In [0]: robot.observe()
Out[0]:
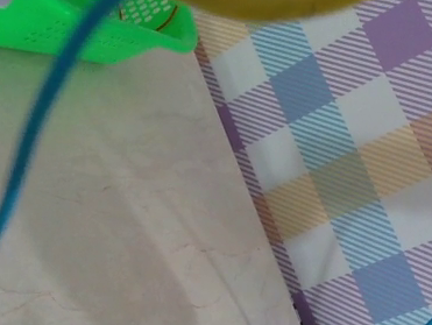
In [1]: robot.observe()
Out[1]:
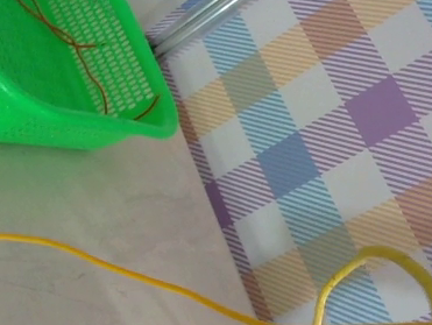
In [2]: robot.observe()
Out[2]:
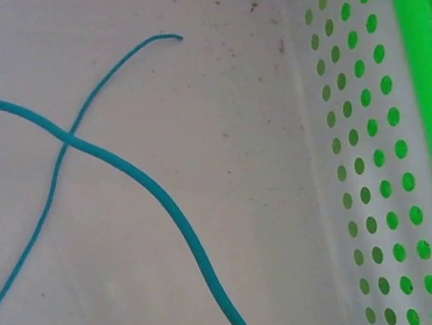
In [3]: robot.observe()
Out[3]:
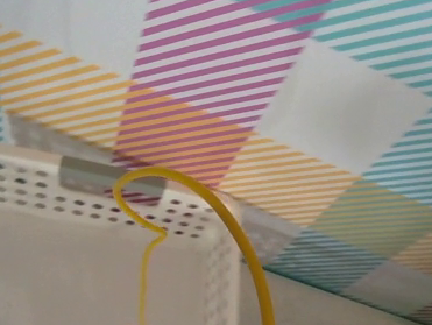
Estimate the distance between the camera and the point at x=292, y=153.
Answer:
about 329 mm
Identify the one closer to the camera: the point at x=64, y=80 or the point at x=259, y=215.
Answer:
the point at x=64, y=80
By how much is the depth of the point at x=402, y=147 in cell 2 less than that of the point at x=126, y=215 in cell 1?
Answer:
341 mm
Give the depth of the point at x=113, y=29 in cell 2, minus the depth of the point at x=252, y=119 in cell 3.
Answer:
-75 mm
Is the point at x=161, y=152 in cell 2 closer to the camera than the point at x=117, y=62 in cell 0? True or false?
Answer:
true
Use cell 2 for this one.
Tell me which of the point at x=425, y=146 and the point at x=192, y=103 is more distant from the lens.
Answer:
the point at x=192, y=103
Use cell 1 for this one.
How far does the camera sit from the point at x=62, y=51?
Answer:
about 574 mm
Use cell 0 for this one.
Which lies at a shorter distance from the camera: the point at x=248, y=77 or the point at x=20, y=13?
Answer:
the point at x=20, y=13
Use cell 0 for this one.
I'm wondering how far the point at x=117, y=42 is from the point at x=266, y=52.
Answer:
about 411 mm
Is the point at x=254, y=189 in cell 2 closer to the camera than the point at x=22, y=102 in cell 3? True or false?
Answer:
true
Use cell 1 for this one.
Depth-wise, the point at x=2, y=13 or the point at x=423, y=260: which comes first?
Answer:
the point at x=2, y=13
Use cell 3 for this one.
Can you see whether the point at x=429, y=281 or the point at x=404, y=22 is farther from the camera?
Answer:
the point at x=429, y=281
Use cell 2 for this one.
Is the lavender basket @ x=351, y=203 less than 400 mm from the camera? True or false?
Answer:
true
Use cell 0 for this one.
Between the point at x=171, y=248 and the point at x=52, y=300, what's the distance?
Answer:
about 158 mm
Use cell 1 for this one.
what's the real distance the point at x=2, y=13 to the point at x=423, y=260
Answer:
about 620 mm
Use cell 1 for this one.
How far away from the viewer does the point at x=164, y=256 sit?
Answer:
about 547 mm
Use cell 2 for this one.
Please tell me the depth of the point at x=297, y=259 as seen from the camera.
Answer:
about 234 mm
